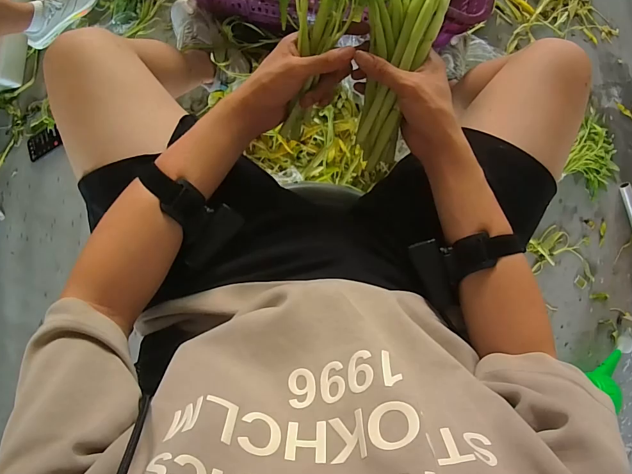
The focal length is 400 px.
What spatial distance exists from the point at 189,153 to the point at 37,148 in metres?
0.880

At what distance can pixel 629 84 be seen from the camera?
1.011 m

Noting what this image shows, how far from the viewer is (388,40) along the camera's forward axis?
0.373 meters

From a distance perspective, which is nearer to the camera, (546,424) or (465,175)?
(546,424)

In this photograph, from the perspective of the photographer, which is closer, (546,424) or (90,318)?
(546,424)

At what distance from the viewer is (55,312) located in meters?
0.275

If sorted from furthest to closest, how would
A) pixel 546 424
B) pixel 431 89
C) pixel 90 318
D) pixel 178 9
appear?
1. pixel 178 9
2. pixel 431 89
3. pixel 90 318
4. pixel 546 424

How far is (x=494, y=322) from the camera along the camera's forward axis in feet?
1.165

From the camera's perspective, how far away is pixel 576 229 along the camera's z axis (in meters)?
1.049

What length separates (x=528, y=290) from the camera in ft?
1.142

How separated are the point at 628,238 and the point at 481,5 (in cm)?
104.2

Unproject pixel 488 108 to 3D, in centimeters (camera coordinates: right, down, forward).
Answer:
(21.0, -16.1, 43.5)

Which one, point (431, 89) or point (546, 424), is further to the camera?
point (431, 89)

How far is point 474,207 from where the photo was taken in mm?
362

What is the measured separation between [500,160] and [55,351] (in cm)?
47.3

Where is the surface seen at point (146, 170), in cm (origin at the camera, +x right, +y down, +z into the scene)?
(-16.8, -6.5, 36.0)

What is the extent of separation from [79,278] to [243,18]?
29.07 inches

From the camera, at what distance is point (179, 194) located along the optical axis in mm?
346

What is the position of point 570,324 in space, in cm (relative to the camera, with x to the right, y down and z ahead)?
(84.1, 29.0, 108.9)

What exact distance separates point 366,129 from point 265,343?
243 mm

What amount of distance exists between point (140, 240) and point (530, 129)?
1.389 feet

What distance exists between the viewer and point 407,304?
14.03 inches

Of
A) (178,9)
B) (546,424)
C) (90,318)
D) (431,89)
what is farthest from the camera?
(178,9)
